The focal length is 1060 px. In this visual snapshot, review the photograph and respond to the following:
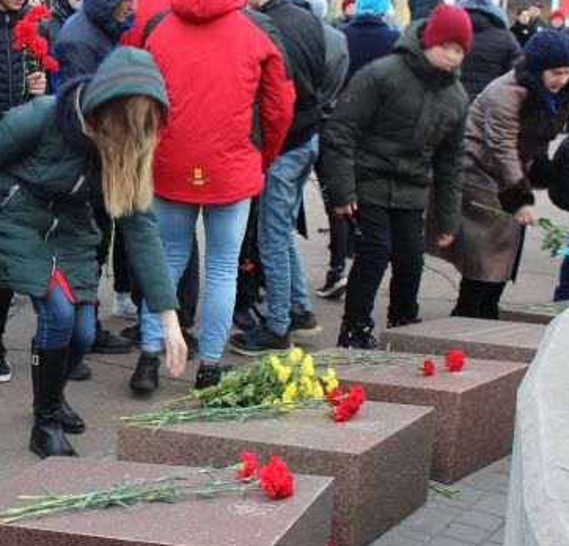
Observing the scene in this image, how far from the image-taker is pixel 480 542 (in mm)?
3647

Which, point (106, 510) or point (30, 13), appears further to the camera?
point (30, 13)

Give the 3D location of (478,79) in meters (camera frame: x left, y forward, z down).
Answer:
(-1.42, 7.88, -1.42)

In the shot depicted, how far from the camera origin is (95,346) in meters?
5.57

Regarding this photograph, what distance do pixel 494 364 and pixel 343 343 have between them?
1.04 metres

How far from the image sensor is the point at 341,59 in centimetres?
603

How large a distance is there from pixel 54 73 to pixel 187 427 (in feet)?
7.77

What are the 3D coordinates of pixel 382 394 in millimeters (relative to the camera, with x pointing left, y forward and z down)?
(-385, 4233, 476)

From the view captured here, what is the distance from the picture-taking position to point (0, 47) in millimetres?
4712

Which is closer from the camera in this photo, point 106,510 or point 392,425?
point 106,510

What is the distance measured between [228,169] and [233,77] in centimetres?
40

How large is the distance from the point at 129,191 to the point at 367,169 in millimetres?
1918

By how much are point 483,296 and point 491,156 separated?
32.6 inches

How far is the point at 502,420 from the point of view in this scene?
4403 millimetres

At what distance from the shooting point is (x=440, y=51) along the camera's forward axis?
509cm

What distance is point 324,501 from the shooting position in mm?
3020

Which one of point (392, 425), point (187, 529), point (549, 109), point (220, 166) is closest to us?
point (187, 529)

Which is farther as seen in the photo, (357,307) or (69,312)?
(357,307)

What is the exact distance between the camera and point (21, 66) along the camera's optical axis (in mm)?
4824

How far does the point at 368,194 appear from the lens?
5263 millimetres

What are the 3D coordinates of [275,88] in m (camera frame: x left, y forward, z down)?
(0.04, 4.81, -0.84)

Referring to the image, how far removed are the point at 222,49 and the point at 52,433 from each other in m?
1.78

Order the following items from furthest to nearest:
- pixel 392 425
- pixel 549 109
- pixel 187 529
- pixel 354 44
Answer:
1. pixel 354 44
2. pixel 549 109
3. pixel 392 425
4. pixel 187 529
